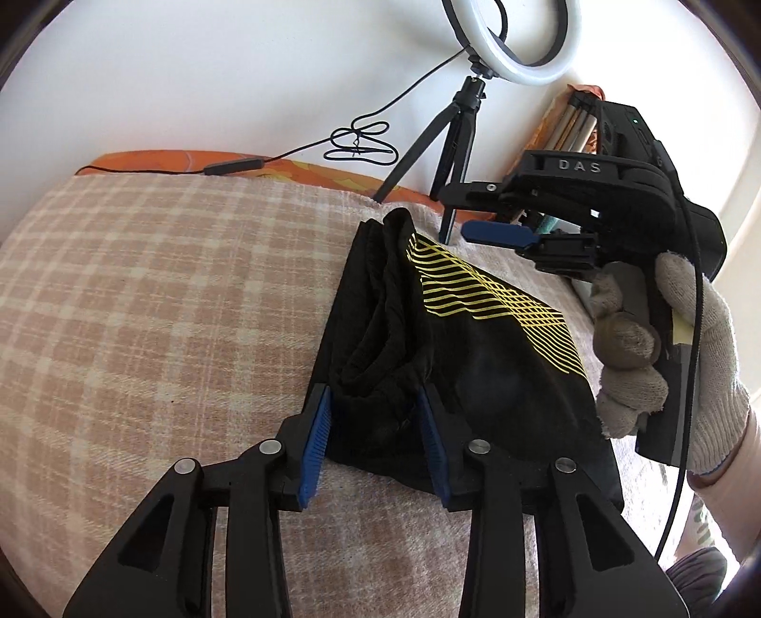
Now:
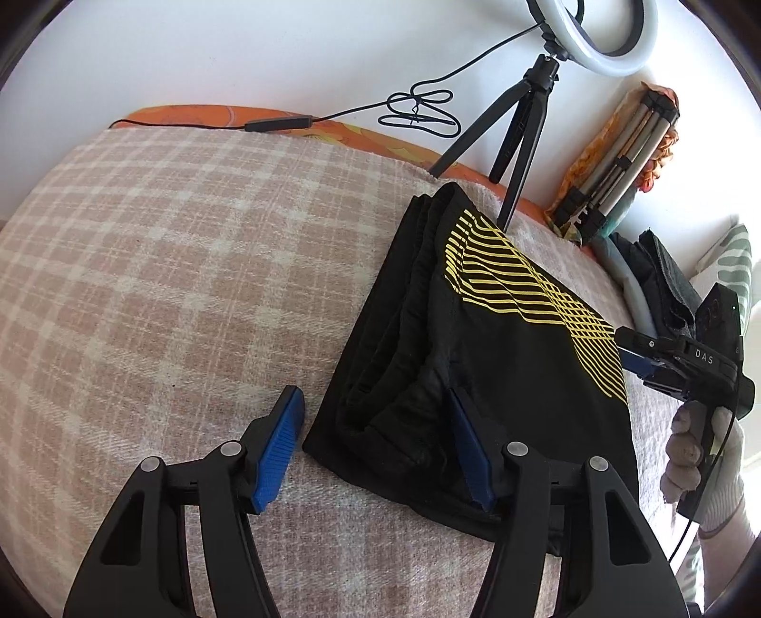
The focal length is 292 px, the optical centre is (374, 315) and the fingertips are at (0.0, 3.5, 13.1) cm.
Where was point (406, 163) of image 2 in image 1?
[352, 193]
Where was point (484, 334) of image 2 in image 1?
[437, 335]
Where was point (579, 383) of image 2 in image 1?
[534, 365]
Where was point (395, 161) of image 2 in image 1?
[341, 192]
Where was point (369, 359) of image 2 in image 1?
[347, 360]
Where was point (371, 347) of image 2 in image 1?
[346, 351]
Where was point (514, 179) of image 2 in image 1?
[450, 195]
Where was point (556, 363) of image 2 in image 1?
[509, 350]
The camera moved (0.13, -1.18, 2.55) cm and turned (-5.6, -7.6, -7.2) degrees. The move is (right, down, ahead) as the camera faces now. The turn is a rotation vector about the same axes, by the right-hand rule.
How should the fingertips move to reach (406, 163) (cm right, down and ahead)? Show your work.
In image 1: (352, 193)
Lens distortion: too large to triangulate
Depth ≈ 25.8 cm
Right of the camera ≈ 3.2 cm
Down from the camera ≈ -14.9 cm
Offset = (right, down, depth) − fingertips = (3.2, -14.9, 25.8) − (0.0, 3.5, 13.1) = (3.2, -18.4, 12.7) cm
Between the fingers? no
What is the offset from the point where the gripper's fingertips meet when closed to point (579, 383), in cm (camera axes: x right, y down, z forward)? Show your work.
In image 1: (534, 365)
Lens distortion: too large to triangulate
Depth ≈ 17.2 cm
Right of the camera ≈ 15.1 cm
Down from the camera ≈ 5.1 cm
Offset = (right, down, depth) − fingertips = (15.1, 5.1, 17.2) − (0.0, 3.5, 13.1) = (15.1, 1.6, 4.1) cm
Between the fingers? no
